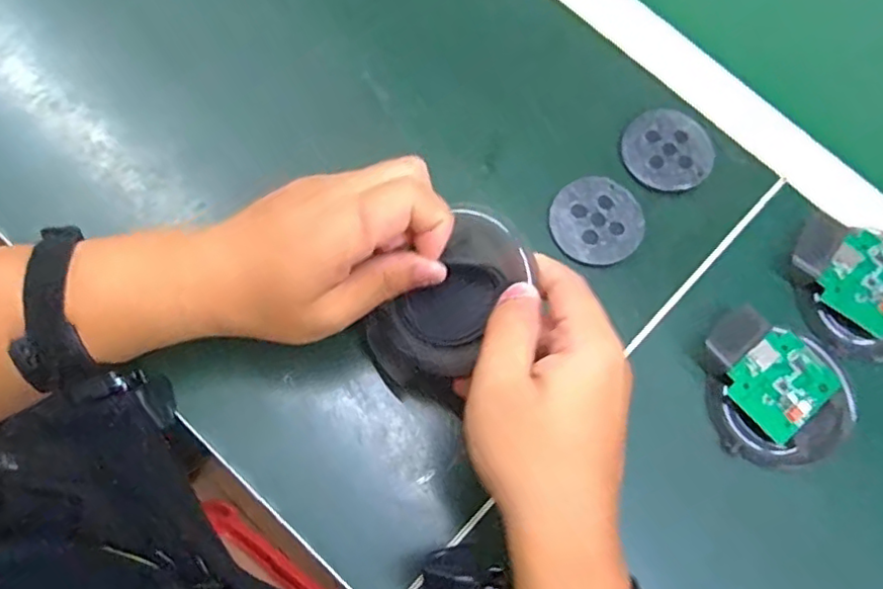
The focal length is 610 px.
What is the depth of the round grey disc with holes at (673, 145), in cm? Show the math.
Edges: (619, 151), (715, 151)
Actual size ≈ 6.7 cm
Size in pixels = 715 - 619 = 96 px
Depth = focal length · actual size / size in pixels = 610 · 6.7 / 96 = 42.6 cm
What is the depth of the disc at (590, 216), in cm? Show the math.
Edges: (548, 221), (645, 222)
Actual size ≈ 6.6 cm
Size in pixels = √((645 - 548)² + (222 - 221)²) = 97 px
Depth = focal length · actual size / size in pixels = 610 · 6.6 / 97 = 41.5 cm
